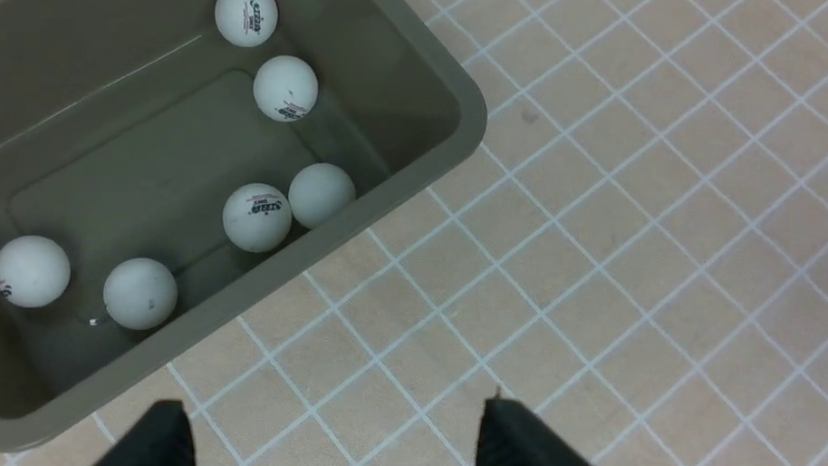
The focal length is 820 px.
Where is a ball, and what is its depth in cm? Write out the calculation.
Location: (256, 212)
Edge pixels: (257, 183), (257, 252)
Size in pixels = 252 - 183 = 69 px
Physical size ≈ 3.9 cm
Depth = focal length * physical size / size in pixels = 820 * 3.9 / 69 = 46.3 cm
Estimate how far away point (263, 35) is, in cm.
51.9
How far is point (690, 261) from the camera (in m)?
0.50
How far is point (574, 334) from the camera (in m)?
0.48
